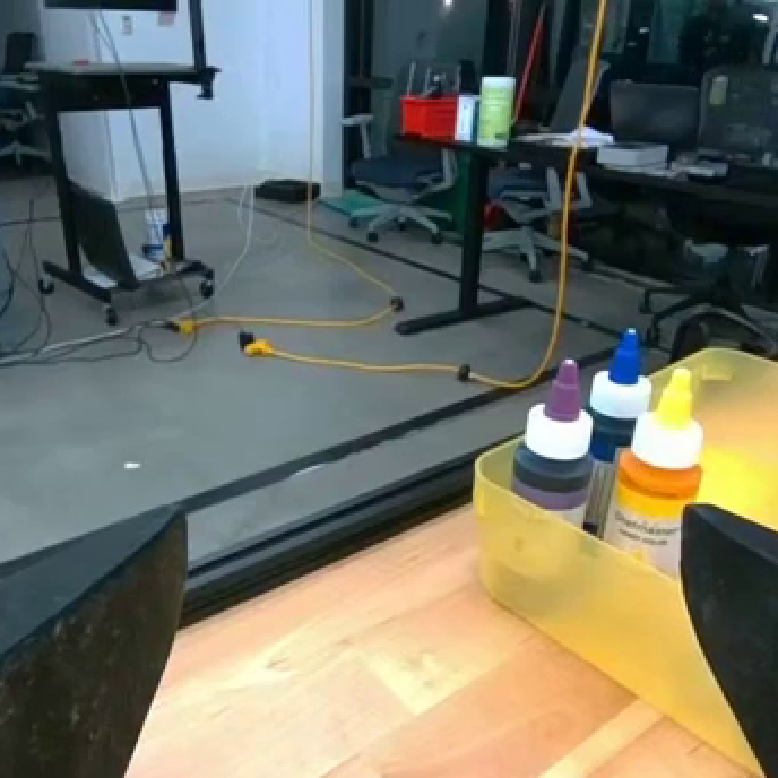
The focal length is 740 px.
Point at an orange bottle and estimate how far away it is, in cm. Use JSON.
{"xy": [659, 478], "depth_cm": 30.1}
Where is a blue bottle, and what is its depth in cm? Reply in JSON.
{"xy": [618, 387], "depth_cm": 34.5}
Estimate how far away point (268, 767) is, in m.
0.27
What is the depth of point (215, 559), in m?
0.36
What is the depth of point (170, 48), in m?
3.47
